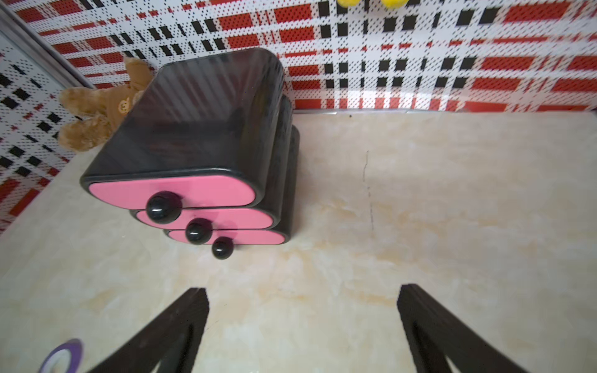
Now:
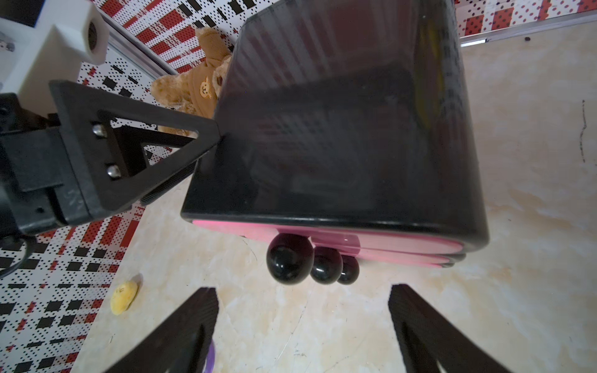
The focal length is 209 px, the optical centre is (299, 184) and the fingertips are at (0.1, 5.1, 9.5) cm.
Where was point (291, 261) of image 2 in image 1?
[163, 207]
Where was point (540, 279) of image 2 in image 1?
[338, 244]
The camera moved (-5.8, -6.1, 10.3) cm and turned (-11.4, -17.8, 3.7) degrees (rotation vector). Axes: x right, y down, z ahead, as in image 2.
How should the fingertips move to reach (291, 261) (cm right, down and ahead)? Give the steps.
In image 1: (163, 207)
Lens distortion: small
Corrected for the turn = (163, 207) rotated by (11.4, 17.8, -3.7) degrees = (243, 170)
Parallax in y = 170 − 261 = -91 px
Pixels from centre = 170 − 184 = -14 px
Depth = (focal length × move down − pixels from centre × move ahead) ÷ parallax = (209 × (-6.1) − (-14) × 10.3) ÷ (-91) = (-1274.9 − (-144.2)) ÷ (-91) = -1130.7 ÷ (-91) = 12.4 cm
Right of the camera ≈ -0.5 cm
Down from the camera ≈ 4.3 cm
Offset = (right, down, depth) − fingertips = (-0.5, 4.3, 12.4) − (0.1, 5.1, 9.5) = (-0.6, -0.8, 2.9) cm
Would the fingertips close on that exact spot? no
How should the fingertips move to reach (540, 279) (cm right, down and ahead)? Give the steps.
In image 1: (338, 244)
Lens distortion: small
Corrected for the turn = (338, 244) rotated by (11.4, 17.8, -3.7) degrees = (412, 200)
Parallax in x = 412 − 540 = -128 px
Pixels from centre = 412 − 299 = 113 px
Depth = (focal length × move right − pixels from centre × move ahead) ÷ parallax = (209 × (-5.8) − 113 × 10.3) ÷ (-128) = (-1212.2 − 1163.9) ÷ (-128) = -2376.1 ÷ (-128) = 18.6 cm
Right of the camera ≈ 21.5 cm
Down from the camera ≈ 7.9 cm
Offset = (right, down, depth) − fingertips = (21.5, 7.9, 18.6) − (0.1, 5.1, 9.5) = (21.4, 2.8, 9.1) cm
Would the fingertips close on that exact spot? no
